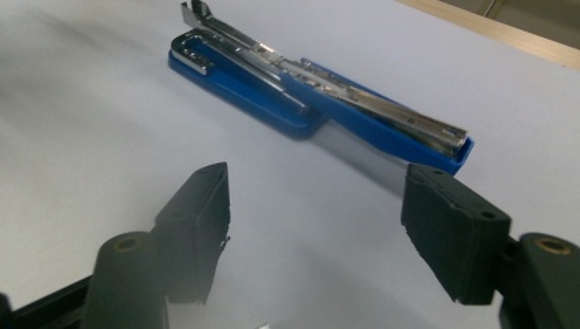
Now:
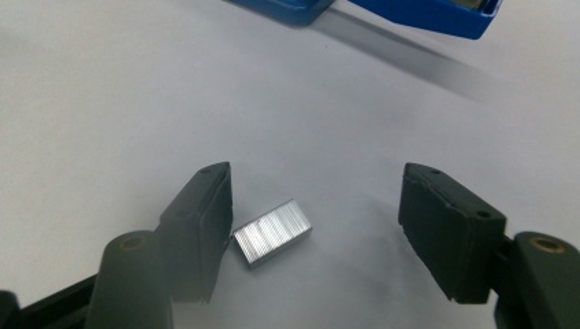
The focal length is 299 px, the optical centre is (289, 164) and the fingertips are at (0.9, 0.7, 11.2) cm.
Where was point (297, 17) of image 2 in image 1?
[298, 132]
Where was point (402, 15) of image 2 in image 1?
[387, 147]
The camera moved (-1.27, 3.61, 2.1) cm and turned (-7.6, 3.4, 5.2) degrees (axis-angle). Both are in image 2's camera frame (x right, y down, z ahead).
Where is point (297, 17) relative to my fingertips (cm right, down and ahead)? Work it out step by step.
In image 1: (298, 132)
Lens distortion: small
With the camera's turn undone = (298, 132) rotated by (7.6, -3.4, -5.2) degrees = (275, 91)
Parallax in y = 91 - 17 = 74 px
Pixels from centre = 91 - 164 = -73 px
Depth = (focal length · move down - pixels from centre · move ahead) / parallax = (299 · 3.61 - (-73) · 2.1) / 74 = (1079.39 - (-153.3)) / 74 = 1232.69 / 74 = 16.7 cm
Right of the camera = (x - centre x) · depth / focal length = (297 - 289) · 16.7 / 299 = 0.4 cm
Down from the camera = (y - centre y) · depth / focal length = (17 - 164) · 16.7 / 299 = -8.2 cm
From the fingertips = (right, down, depth) - fingertips = (0.4, -8.2, 16.7) - (0.9, 0.7, 11.2) = (-0.5, -8.9, 5.5) cm
Between the fingers? no
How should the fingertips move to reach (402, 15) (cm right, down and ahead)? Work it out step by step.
In image 1: (387, 147)
Lens distortion: small
With the camera's turn undone = (387, 147) rotated by (7.6, -3.4, -5.2) degrees = (366, 99)
Parallax in y = 99 - 15 = 84 px
Pixels from centre = 99 - 164 = -65 px
Depth = (focal length · move down - pixels from centre · move ahead) / parallax = (299 · 3.61 - (-65) · 2.1) / 84 = (1079.39 - (-136.5)) / 84 = 1215.89 / 84 = 14.5 cm
Right of the camera = (x - centre x) · depth / focal length = (402 - 289) · 14.5 / 299 = 5.5 cm
Down from the camera = (y - centre y) · depth / focal length = (15 - 164) · 14.5 / 299 = -7.2 cm
From the fingertips = (right, down, depth) - fingertips = (5.5, -7.2, 14.5) - (0.9, 0.7, 11.2) = (4.6, -7.9, 3.3) cm
Between the fingers? no
